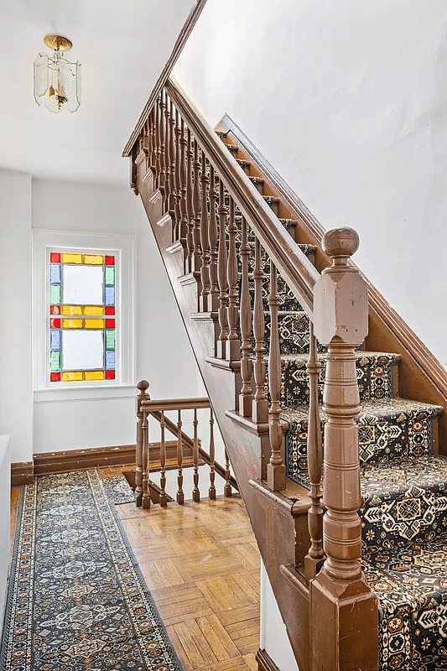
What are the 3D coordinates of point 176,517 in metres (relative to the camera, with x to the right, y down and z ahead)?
(-0.34, 1.33, 3.50)

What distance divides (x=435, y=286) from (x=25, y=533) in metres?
3.00

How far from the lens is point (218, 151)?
2.10 metres

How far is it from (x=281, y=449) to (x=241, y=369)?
0.34 metres

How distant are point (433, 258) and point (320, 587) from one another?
1.53 metres

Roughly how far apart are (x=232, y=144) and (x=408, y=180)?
7.27ft

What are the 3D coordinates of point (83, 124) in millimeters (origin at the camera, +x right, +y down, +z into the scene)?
(-998, -1504, 3432)

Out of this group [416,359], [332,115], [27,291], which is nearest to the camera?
[416,359]

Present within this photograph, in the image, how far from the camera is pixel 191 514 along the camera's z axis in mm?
3566

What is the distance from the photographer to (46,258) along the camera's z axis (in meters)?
4.72

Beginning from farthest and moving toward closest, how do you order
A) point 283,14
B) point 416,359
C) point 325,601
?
point 283,14 > point 416,359 > point 325,601

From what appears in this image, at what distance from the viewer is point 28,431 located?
4.39 metres

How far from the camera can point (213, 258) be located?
2.21 m

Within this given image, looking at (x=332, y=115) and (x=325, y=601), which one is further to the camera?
(x=332, y=115)

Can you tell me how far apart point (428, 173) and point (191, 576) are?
2426 millimetres

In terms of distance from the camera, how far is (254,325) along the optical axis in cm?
171

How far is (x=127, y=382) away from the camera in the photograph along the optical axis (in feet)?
16.5

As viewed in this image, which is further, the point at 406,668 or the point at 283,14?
the point at 283,14

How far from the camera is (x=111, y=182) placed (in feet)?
15.7

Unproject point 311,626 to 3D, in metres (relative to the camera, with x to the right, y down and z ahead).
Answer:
(0.24, 0.79, 1.31)

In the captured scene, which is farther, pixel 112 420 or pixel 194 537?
pixel 112 420

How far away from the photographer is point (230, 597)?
8.21 feet

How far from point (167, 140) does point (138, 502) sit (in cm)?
261
